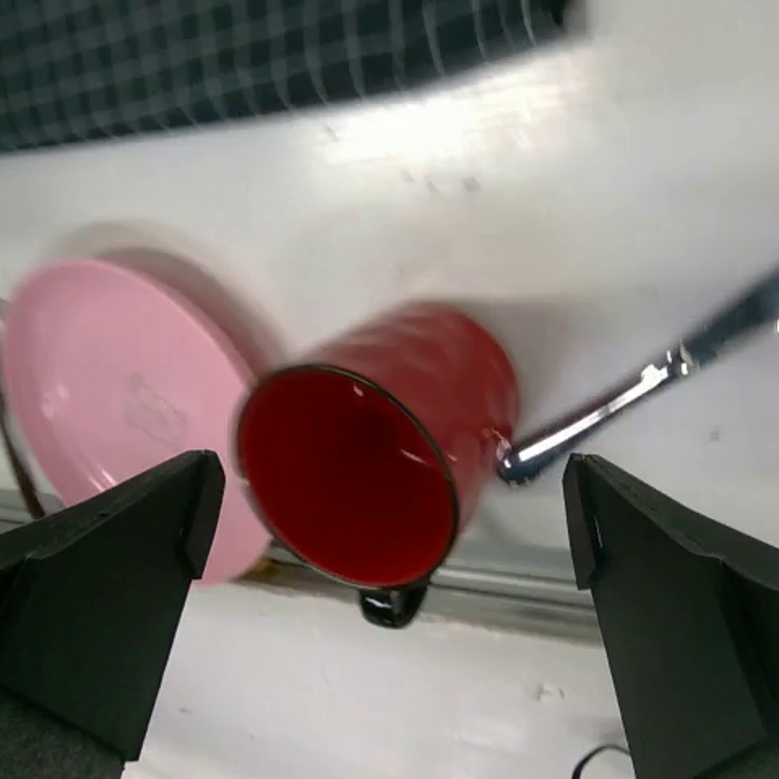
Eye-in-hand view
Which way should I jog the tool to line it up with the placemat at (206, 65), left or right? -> Left
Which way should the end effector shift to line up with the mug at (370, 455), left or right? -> Left
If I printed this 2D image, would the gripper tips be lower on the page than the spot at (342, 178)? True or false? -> True
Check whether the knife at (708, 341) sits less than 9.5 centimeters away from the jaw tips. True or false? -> False
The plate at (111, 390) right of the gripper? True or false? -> False
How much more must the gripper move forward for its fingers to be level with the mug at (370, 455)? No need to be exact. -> 8 centimeters
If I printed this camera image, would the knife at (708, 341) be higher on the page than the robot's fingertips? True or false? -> True
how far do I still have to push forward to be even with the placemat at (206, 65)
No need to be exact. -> 19 centimeters
